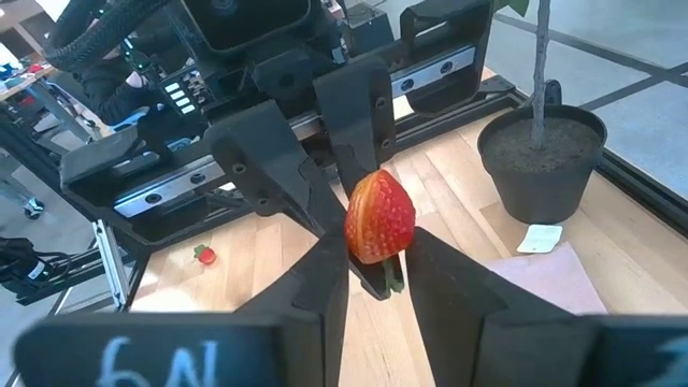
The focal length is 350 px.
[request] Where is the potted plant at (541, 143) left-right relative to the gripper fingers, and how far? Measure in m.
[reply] Right: 0.192 m
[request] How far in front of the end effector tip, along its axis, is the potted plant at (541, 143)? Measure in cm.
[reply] 26.0 cm
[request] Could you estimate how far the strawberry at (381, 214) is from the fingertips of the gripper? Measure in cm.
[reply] 1.9 cm
